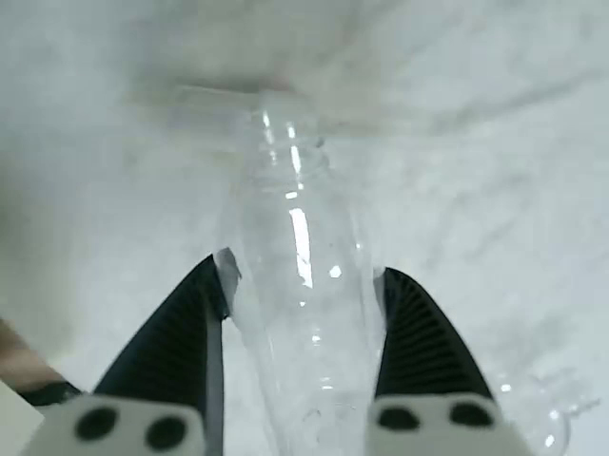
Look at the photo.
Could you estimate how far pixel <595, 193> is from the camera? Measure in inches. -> about 6.6 in
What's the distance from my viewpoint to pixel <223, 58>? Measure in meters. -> about 0.136 m
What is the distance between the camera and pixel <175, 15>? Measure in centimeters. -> about 12.9 cm
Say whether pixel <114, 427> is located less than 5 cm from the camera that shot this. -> no
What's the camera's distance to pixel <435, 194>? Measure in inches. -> about 6.3 in
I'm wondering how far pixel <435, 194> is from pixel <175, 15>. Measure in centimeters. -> about 10.6 cm
